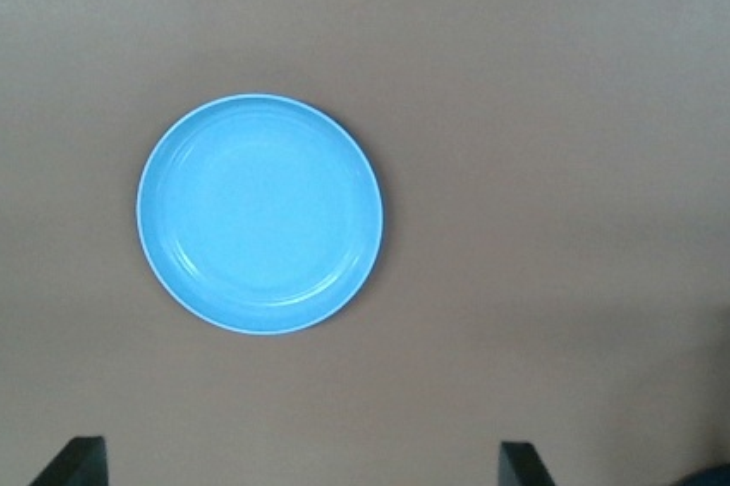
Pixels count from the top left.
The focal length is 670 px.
distance from camera to the blue plate: 0.555 meters
true width of the blue plate: 0.203 meters
